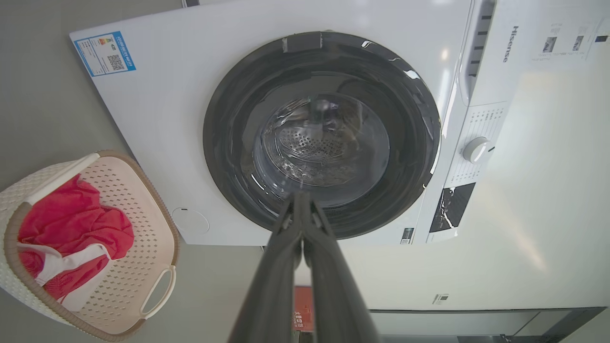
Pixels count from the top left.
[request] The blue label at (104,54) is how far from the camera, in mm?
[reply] I'd say 449 millimeters.
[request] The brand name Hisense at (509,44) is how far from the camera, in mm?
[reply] I'd say 412 millimeters.
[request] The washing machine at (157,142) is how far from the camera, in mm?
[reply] I'd say 554 millimeters.
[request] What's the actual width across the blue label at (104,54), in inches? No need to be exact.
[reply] About 3 inches, judging by the image.
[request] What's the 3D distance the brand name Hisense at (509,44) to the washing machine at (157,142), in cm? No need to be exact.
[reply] 77 centimeters
